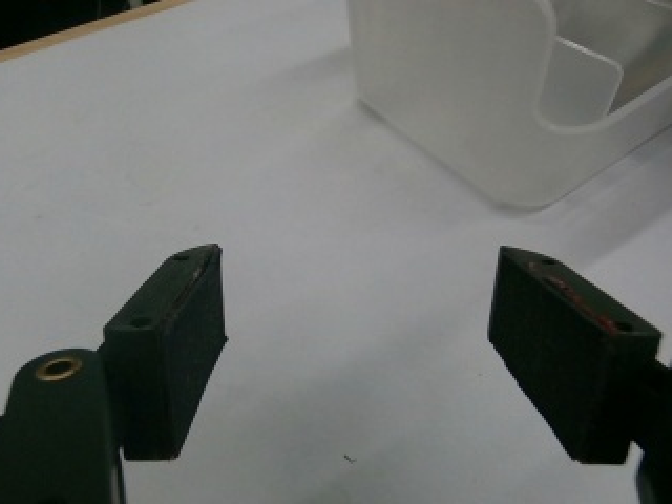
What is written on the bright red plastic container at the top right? The container isn't red; it's translucent whitish.
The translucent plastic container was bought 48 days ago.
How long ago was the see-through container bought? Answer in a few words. 48 days ago
What's the z-distance of the bin at 500,116 from the camera, in metres? Number only. 0.178
Quick one: depth of pixel 381,250, in metres? Number only. 0.195
distance from camera to pixel 450,114, in metres? Number only. 0.203
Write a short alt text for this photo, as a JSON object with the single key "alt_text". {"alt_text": "Two dark gripper jaws open above a pale tabletop, with a translucent plastic container behind them"}
Is the camera more than 0.4 meters away from pixel 484,169? no
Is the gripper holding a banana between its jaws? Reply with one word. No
